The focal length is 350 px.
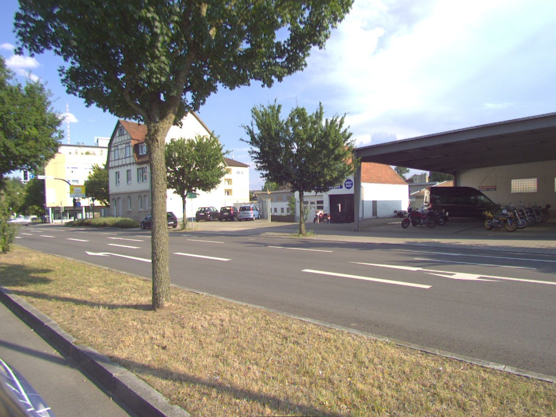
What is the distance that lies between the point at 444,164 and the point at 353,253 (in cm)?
2039

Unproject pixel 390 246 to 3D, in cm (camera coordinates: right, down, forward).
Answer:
(450, 148, 1371)

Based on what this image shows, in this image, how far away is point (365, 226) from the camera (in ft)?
82.2

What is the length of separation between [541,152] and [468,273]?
73.0 feet

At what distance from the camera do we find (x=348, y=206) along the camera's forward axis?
3656 centimetres

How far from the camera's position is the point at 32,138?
11076 mm

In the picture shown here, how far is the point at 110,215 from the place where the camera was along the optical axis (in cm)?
4361

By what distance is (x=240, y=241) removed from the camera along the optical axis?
1787cm

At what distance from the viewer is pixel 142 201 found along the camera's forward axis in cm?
3816

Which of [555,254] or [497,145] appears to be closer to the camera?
[555,254]

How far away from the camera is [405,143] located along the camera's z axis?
1846cm

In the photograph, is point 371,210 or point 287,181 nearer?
point 287,181

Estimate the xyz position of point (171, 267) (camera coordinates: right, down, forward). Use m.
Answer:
(-2.86, 1.54, 9.45)

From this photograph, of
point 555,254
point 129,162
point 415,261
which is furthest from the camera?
point 129,162

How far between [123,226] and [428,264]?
101 ft

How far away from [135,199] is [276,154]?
25610 mm

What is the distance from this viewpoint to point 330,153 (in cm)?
1941

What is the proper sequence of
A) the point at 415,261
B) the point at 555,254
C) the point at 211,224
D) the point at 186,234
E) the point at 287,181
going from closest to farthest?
the point at 415,261 → the point at 555,254 → the point at 287,181 → the point at 186,234 → the point at 211,224

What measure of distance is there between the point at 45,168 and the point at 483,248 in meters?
16.1

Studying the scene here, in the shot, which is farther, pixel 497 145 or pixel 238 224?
pixel 238 224

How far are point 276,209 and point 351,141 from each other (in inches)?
1866

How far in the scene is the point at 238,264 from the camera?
9.80 m

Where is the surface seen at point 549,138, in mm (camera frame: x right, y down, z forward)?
(14011, -3483, 17356)
